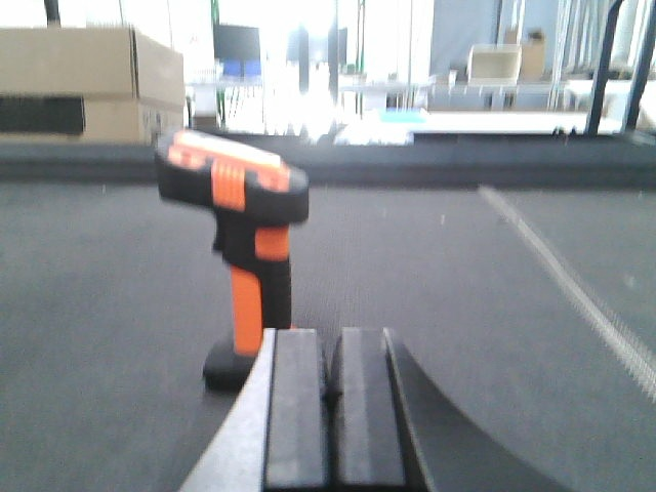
Query: Is the separation between pixel (75, 198) and the camera under 700 mm? Answer in JSON.
Result: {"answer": false}
Query: Could you estimate how far pixel (231, 234) is from the camera? Measure in mm. No need to be exact. Answer in JSON.
Result: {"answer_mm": 350}
Query: Which is closer to the camera if you compare pixel (568, 306) and pixel (116, 82)? Answer in JSON.
Result: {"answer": "pixel (568, 306)"}
Query: Could you figure out which of pixel (191, 317) and pixel (393, 160) is farther away? Answer in JSON.
Result: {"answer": "pixel (393, 160)"}
